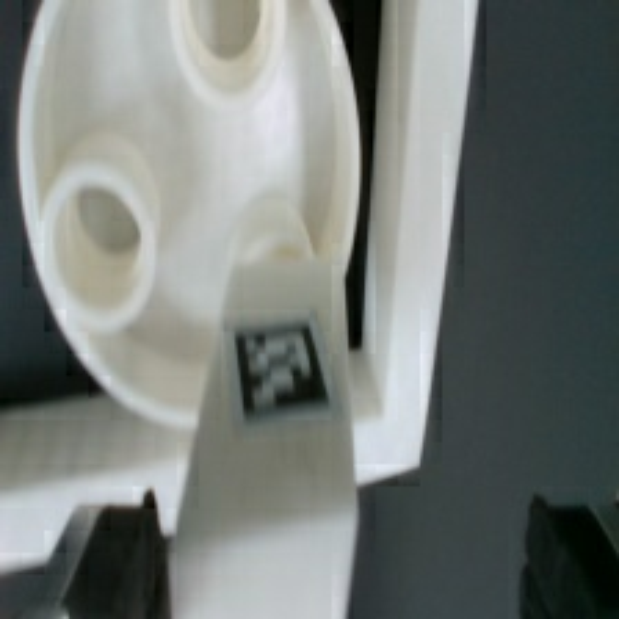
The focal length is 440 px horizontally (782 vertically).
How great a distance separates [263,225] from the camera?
14.9 centimetres

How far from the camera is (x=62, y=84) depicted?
5.31 inches

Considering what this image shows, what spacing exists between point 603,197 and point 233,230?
17.7 centimetres

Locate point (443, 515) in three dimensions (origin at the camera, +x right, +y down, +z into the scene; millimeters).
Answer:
(74, 68, 251)

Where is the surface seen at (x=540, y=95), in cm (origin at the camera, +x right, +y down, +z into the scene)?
(9.7, -5.0, 18.8)

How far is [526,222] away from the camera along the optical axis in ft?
0.674

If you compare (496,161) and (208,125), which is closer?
(208,125)

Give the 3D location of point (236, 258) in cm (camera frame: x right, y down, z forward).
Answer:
(-2.7, -0.9, 15.2)

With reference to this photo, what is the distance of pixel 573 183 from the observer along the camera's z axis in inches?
8.07

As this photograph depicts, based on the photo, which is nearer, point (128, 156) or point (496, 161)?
point (128, 156)

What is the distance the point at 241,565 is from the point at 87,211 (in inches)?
4.19

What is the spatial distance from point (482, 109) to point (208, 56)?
0.114 metres

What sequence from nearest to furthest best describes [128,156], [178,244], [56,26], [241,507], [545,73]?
[241,507], [56,26], [128,156], [178,244], [545,73]

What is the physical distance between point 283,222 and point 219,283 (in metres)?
0.034

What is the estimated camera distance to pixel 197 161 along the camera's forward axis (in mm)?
154

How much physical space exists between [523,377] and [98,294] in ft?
0.672

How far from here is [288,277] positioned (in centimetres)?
12.7

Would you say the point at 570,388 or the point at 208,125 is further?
the point at 570,388

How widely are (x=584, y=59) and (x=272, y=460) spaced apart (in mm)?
176

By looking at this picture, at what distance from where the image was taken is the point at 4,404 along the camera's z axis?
0.575 feet

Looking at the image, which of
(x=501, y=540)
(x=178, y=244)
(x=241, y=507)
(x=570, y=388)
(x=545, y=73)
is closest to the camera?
(x=241, y=507)

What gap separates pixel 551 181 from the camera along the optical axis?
20.2 cm

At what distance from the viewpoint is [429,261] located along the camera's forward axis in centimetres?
16.3
